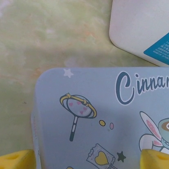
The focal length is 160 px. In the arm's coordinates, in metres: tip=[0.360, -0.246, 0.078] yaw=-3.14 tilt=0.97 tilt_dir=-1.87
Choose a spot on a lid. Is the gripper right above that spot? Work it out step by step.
Lid: pixel (126, 134)
Where the gripper would land: (87, 147)
Offset right in the image ≈ 0.023 m
Offset up in the image ≈ 0.008 m
Image right, in the arm's axes = (cos(yaw), sin(yaw)) = (cos(-3.14), sin(-3.14)) = (-1.000, -0.002)
Image up, in the arm's axes = (-sin(yaw), cos(yaw)) = (0.002, -1.000)
Move = offset right × image right + offset up × image up = 0.023 × (-1.000, -0.002) + 0.008 × (0.002, -1.000) = (-0.023, -0.008) m
New position = tip + move = (0.360, -0.246) + (-0.023, -0.008) = (0.337, -0.254) m
Distance to move = √((-0.023)² + (-0.008)²) = 0.024 m
Lined up (within 0.02 m)? 0.024 ≥ 0.02, so no
